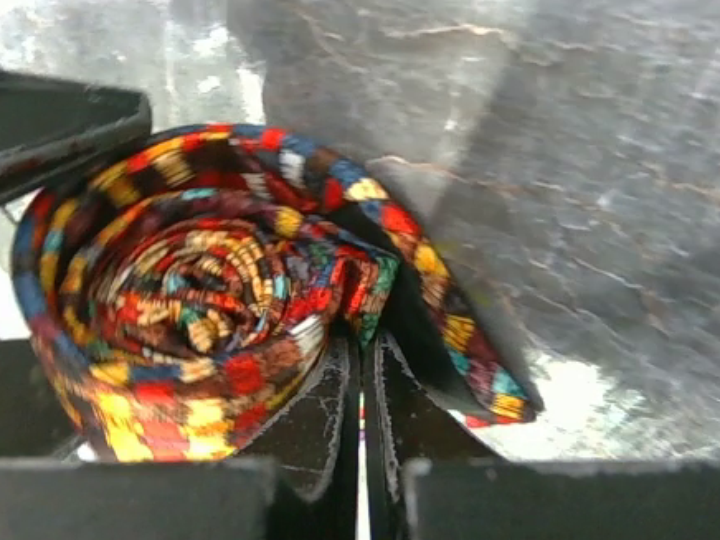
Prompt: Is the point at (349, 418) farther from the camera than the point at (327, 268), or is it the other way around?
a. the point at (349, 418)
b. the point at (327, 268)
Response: b

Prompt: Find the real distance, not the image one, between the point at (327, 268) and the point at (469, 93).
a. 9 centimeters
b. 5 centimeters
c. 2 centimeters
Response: b

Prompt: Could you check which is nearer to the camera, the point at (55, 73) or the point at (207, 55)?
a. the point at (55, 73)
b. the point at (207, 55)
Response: b

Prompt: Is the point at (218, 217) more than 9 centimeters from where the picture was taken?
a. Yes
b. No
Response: a

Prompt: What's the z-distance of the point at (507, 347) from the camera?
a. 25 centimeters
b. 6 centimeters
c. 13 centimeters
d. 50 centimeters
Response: c

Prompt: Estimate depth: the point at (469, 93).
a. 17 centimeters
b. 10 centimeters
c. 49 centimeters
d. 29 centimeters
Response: b

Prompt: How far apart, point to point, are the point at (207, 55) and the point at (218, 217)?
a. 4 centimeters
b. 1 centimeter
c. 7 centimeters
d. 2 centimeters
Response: a

